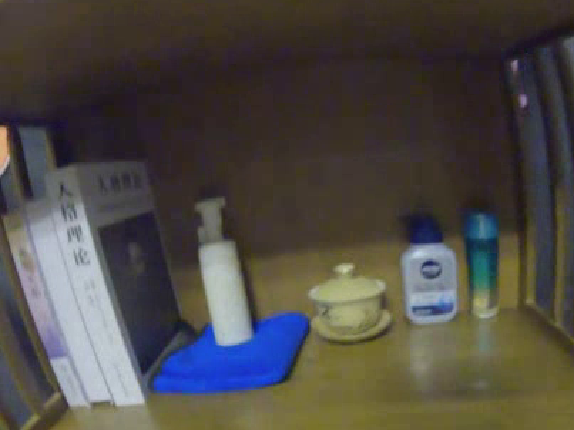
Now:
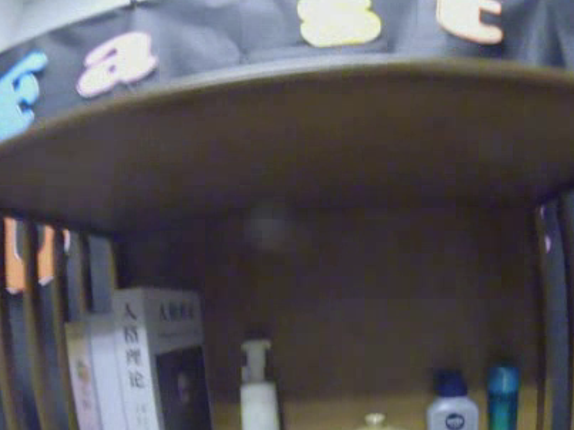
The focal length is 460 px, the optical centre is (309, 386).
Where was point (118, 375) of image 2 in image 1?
[63, 256]
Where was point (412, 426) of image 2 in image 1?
[385, 275]
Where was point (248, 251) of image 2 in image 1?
[192, 112]
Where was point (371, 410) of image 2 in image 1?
[340, 260]
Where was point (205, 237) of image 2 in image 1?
[145, 105]
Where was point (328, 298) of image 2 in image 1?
[283, 151]
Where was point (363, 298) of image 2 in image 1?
[322, 149]
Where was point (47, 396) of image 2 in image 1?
out of view
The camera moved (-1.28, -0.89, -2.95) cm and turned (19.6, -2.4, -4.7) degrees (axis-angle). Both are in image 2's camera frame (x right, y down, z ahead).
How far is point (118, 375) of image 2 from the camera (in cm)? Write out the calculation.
In image 1: (63, 256)
Lens distortion: too large to triangulate
Estimated depth ≈ 42.3 cm
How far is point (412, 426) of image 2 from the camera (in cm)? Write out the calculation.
In image 1: (385, 275)
Lens distortion: too large to triangulate
Estimated depth ≈ 56.6 cm
